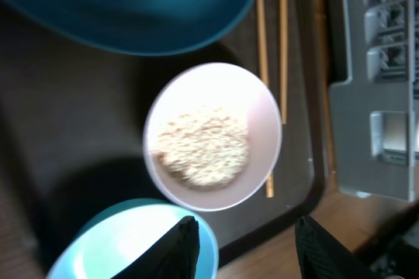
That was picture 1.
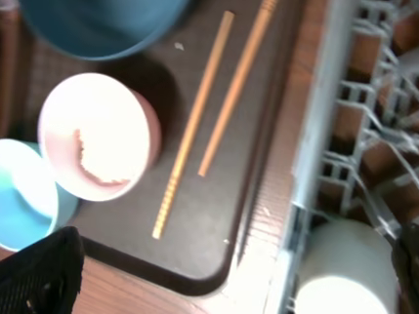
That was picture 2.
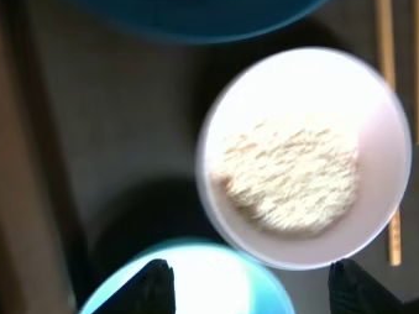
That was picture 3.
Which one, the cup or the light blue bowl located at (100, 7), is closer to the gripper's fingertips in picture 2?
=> The light blue bowl
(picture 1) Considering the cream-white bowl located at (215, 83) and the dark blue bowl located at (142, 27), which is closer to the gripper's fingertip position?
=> The cream-white bowl
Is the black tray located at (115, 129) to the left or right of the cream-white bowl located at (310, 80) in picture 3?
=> Left
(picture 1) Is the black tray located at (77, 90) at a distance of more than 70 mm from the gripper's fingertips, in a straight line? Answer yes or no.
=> Yes
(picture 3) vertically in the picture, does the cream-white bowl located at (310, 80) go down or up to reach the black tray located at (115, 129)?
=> Down
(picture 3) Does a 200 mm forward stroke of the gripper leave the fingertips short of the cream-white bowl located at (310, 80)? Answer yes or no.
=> No
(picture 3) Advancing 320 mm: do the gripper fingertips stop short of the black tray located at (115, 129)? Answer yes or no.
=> No
